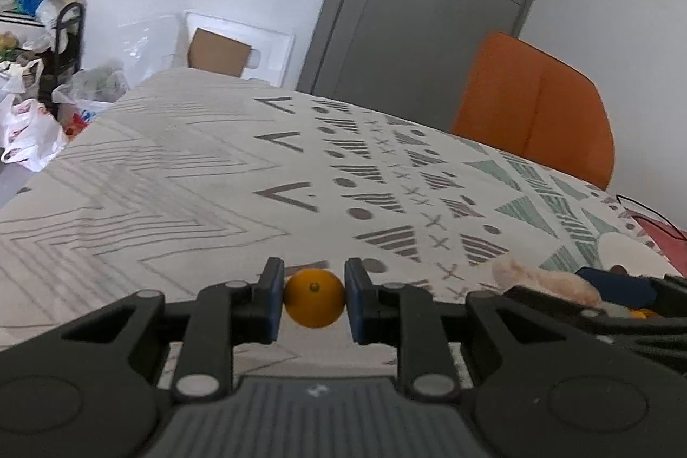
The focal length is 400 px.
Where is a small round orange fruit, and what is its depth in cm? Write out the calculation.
Location: (313, 293)
Opposite edges: (314, 268), (314, 328)
Size in the image = 328 - 268 = 60 px
True size ≈ 2.0 cm
Depth = focal length × true size / size in the image = 400 × 2.0 / 60 = 13.3 cm
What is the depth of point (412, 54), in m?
1.670
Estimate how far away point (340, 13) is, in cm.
157.1
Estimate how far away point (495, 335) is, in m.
0.073
